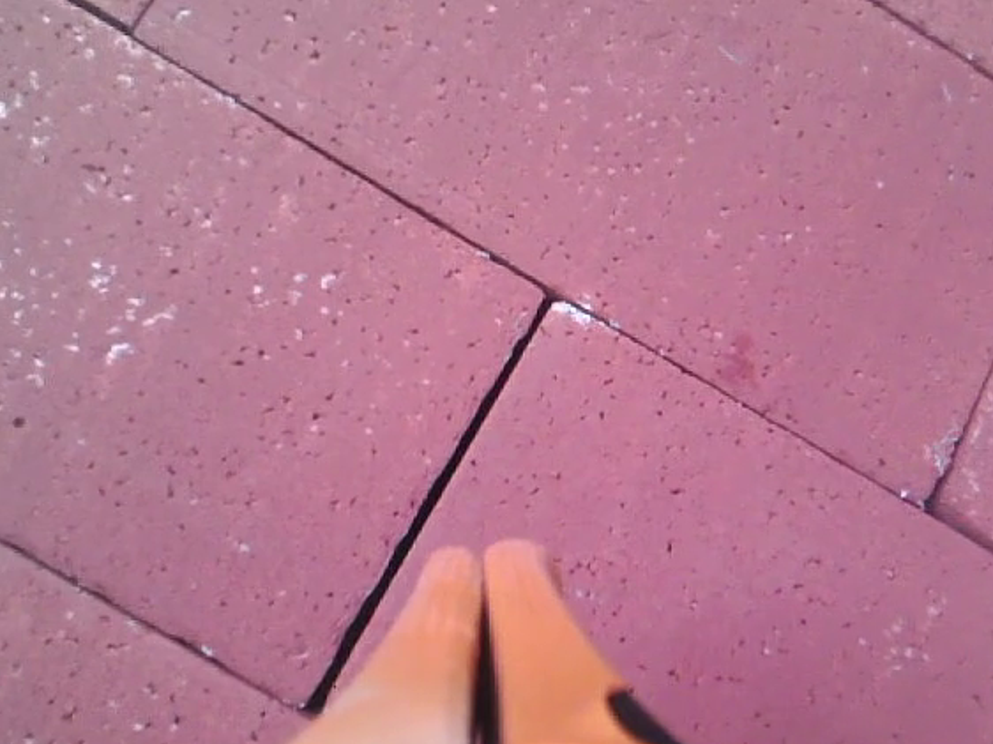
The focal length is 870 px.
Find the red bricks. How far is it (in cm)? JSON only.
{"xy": [232, 331], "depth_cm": 21.8}
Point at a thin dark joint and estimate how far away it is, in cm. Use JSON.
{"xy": [465, 440], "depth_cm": 22.1}
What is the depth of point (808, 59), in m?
0.244
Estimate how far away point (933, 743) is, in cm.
22.2
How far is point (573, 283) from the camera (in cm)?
22.8
